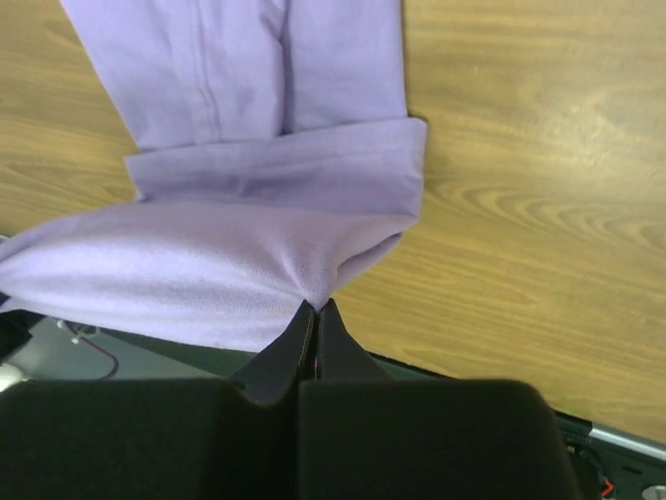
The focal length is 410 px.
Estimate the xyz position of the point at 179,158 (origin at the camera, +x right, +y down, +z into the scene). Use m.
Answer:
(-0.122, -0.073, 0.318)

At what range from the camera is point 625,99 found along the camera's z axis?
0.213 m

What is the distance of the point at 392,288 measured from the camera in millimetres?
342

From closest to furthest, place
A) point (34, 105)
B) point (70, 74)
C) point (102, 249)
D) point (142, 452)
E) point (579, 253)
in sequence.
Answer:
point (142, 452) → point (102, 249) → point (579, 253) → point (70, 74) → point (34, 105)

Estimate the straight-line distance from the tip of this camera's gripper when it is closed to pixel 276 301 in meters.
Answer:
0.018

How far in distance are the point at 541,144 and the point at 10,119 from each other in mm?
445

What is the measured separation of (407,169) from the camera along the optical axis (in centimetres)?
26.4

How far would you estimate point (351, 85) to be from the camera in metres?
0.251

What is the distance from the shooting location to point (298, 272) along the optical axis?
0.484 feet

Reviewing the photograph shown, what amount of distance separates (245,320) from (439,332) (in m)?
0.230

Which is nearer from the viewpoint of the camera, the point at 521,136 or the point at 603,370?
the point at 521,136

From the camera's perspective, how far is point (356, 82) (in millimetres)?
249

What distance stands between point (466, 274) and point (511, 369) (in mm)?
108

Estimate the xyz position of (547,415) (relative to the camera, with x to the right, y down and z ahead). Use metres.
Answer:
(0.017, 0.013, 0.032)

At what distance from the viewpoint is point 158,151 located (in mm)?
324

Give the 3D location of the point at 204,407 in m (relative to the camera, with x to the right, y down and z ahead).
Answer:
(-0.011, 0.013, 0.033)

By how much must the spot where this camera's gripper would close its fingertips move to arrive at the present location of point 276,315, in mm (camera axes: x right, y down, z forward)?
(-17, 5, 9)

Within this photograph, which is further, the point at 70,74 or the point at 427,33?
the point at 70,74

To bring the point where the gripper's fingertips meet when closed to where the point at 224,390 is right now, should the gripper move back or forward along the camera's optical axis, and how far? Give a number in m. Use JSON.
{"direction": "back", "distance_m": 0.111}

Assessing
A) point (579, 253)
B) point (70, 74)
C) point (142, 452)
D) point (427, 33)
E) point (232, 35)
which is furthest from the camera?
point (70, 74)

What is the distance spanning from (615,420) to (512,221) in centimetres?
21.9

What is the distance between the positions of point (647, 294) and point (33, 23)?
0.481 m

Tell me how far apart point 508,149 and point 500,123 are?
0.057 feet

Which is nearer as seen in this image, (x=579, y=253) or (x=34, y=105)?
(x=579, y=253)

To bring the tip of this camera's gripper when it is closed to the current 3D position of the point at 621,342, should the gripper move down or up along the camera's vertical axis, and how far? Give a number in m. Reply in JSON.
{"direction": "down", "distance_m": 0.047}

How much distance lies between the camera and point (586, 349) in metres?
0.314

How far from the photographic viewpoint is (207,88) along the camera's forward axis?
274mm
